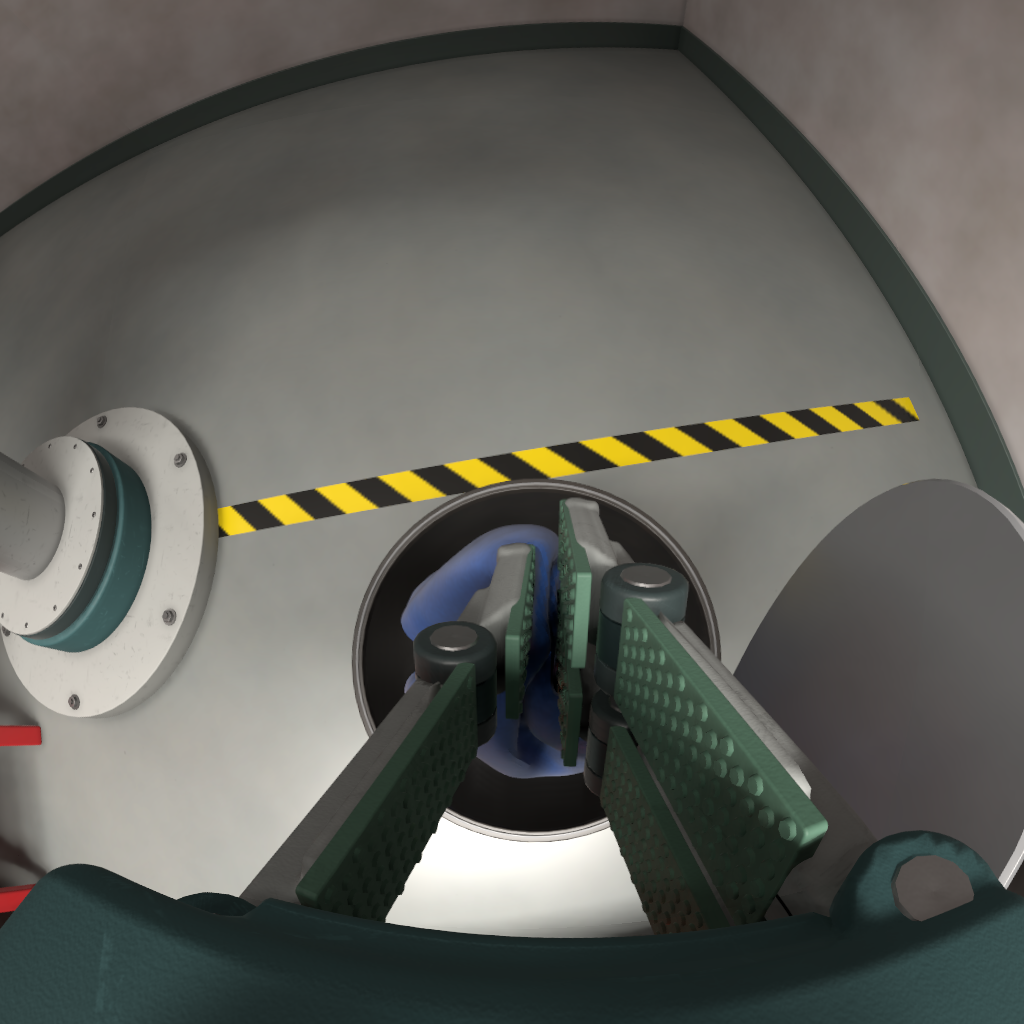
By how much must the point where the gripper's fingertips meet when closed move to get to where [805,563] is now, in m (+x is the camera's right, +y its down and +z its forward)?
(0.160, 0.000, 0.104)

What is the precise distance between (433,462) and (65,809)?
0.904 m

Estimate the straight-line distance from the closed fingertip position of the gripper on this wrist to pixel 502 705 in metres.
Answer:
0.040

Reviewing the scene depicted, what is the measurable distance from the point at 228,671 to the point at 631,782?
2.422ft

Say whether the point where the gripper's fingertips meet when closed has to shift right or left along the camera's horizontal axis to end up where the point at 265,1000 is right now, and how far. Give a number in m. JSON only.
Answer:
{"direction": "left", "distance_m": 0.030}

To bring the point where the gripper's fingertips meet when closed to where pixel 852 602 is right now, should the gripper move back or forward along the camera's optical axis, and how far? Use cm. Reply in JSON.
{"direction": "forward", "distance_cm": 3.6}

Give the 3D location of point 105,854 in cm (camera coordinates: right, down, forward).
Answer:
(-67.2, 56.6, 56.2)

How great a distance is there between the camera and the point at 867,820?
0.425 feet

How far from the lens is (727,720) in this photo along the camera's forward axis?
6.7 centimetres

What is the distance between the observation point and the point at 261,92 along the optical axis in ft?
4.019

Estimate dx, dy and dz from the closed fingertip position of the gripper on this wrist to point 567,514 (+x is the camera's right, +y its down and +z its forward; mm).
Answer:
(6, -29, -7)

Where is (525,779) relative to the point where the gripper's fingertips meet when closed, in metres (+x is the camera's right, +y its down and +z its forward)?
(0.003, 0.248, 0.331)

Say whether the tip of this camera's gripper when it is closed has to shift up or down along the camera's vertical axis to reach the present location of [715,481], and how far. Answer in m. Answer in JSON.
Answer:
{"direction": "up", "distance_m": 0.075}

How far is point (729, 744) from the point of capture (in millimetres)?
63

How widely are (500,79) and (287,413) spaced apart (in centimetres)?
121.7

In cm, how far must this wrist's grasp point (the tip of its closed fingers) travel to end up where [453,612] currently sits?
8.2

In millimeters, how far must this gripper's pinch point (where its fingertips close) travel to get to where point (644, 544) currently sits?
234

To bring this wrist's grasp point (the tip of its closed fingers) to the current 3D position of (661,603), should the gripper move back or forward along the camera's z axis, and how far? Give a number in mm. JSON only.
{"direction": "back", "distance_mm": 67}

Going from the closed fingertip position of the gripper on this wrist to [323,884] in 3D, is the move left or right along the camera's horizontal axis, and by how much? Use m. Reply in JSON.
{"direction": "left", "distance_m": 0.036}

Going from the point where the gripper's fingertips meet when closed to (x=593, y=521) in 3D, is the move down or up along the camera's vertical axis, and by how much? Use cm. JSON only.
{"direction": "up", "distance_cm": 2.7}
